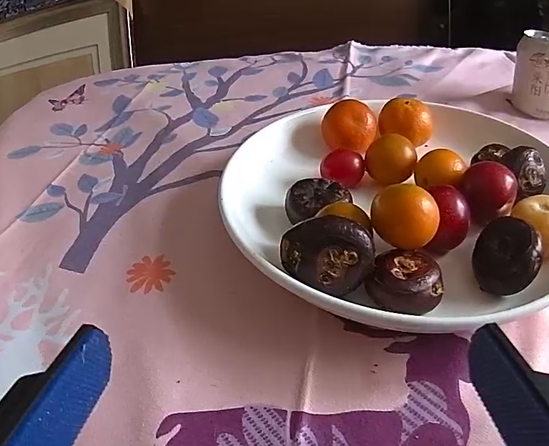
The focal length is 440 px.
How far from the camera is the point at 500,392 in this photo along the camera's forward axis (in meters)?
0.089

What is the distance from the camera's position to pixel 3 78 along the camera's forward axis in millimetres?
1086

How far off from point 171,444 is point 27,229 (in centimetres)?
22.4

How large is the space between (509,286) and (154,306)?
0.197 m

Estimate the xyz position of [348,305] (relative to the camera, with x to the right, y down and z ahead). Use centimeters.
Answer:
(3.2, 3.7, 19.0)

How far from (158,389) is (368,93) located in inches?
15.05

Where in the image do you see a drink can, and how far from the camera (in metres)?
(540,73), 0.380 metres

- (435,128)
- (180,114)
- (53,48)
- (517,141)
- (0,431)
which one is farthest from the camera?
(53,48)

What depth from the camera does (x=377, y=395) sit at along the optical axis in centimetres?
19.3

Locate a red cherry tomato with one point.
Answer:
(342,166)

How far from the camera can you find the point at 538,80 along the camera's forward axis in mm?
384

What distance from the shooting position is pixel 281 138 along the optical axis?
34.5 cm

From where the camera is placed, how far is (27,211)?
335 mm

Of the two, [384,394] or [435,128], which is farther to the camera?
[435,128]

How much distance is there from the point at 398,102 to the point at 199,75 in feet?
0.981

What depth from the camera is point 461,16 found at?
974mm

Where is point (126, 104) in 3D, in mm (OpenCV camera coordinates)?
(-182, -143, 503)

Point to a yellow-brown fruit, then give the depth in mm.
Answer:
(542,225), 219 mm

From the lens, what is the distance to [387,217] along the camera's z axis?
220 mm

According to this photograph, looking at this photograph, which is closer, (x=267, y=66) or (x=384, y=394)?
(x=384, y=394)

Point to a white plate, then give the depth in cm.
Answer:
(256,195), 30.0 cm
